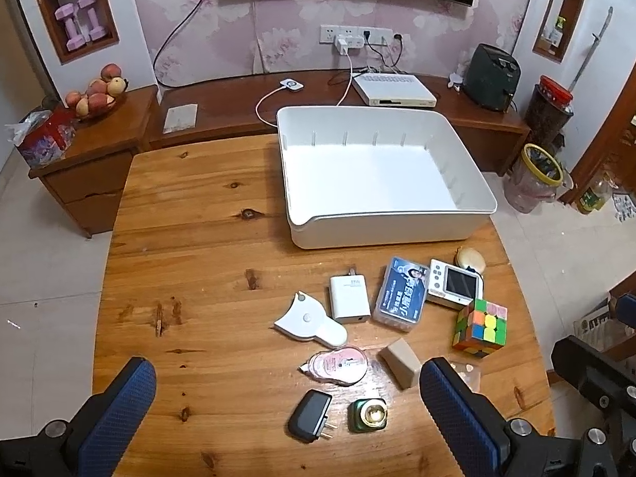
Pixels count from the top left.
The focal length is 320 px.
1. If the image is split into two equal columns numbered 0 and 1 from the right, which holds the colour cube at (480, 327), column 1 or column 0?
column 0
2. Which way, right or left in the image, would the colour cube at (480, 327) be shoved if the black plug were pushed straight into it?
right
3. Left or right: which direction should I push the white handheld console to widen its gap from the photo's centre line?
right
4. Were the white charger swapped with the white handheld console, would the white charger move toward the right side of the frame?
yes
